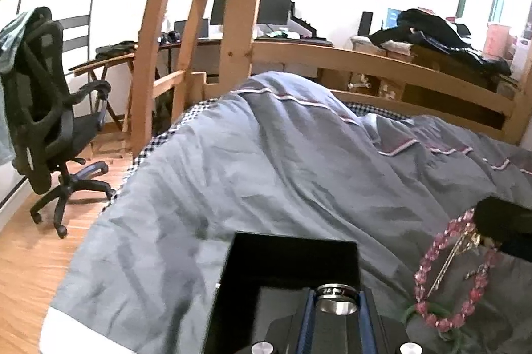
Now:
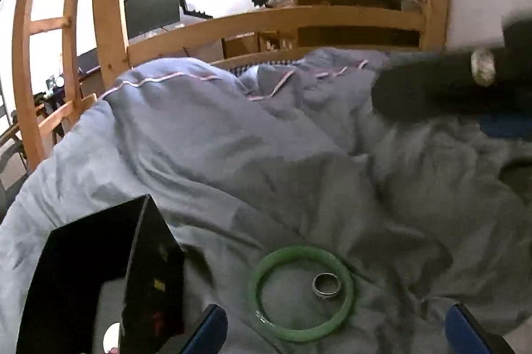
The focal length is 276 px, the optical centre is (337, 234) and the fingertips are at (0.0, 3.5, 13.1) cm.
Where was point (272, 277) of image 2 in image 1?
[412, 319]
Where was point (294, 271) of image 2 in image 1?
[426, 317]
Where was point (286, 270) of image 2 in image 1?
[422, 316]
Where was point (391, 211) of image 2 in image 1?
[486, 293]
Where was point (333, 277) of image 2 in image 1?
[451, 329]
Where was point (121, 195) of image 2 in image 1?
[286, 215]
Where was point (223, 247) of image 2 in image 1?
[383, 290]
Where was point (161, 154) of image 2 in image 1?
[324, 190]
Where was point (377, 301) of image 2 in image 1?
[472, 349]
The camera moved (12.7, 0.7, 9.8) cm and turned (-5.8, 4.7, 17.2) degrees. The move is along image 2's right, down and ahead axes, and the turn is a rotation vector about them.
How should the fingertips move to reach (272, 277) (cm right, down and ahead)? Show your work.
Same point in image 1: (412, 319)
Lens distortion: too large to triangulate
Depth ≈ 19.7 cm
Right of the camera ≈ -4.8 cm
Down from the camera ≈ 3.2 cm
Offset = (right, down, depth) - fingertips = (-4.8, 3.2, 19.7) - (0.0, 3.5, 13.1) = (-4.8, -0.3, 6.6) cm
Would the fingertips close on that exact spot? no
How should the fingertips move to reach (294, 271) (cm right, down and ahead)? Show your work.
Same point in image 1: (426, 317)
Lens distortion: too large to triangulate
Depth ≈ 20.2 cm
Right of the camera ≈ -3.3 cm
Down from the camera ≈ 2.8 cm
Offset = (right, down, depth) - fingertips = (-3.3, 2.8, 20.2) - (0.0, 3.5, 13.1) = (-3.3, -0.7, 7.1) cm
Would the fingertips close on that exact spot? no
